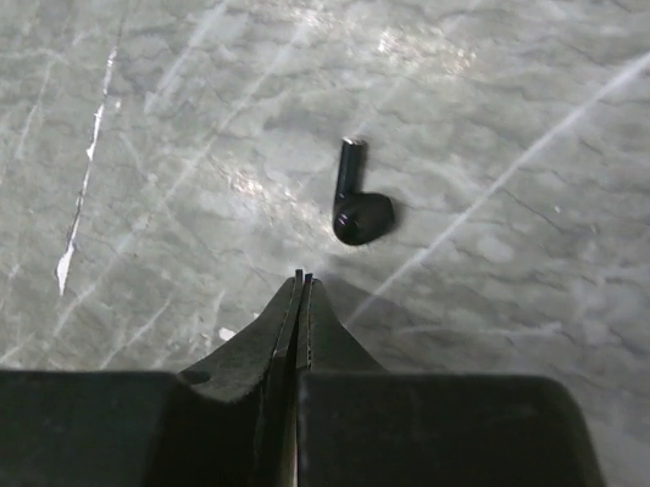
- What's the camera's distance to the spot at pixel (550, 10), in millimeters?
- It's about 118 mm away.
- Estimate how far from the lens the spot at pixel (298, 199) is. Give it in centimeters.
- Close to 15.6 cm.
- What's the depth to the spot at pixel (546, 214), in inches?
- That's 5.0 in.
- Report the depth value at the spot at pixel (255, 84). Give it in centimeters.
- Around 15.5 cm.
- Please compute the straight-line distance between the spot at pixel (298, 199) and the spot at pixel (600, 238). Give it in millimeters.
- About 87 mm, straight-line.
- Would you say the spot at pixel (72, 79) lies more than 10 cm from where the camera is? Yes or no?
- yes
